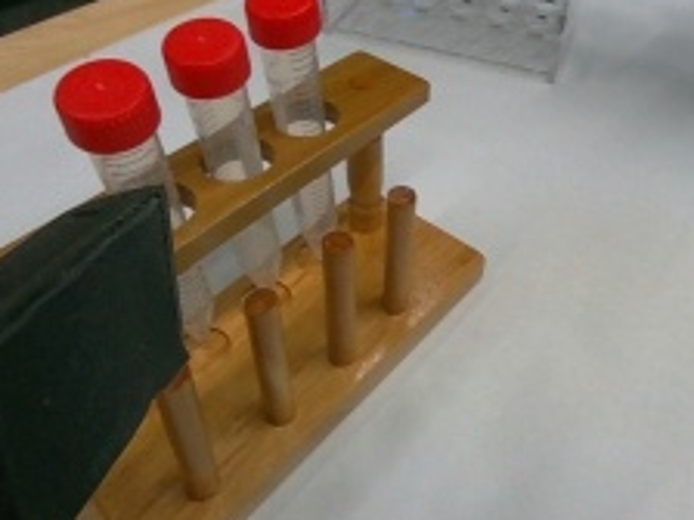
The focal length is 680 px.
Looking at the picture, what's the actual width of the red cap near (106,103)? 0.8 inches
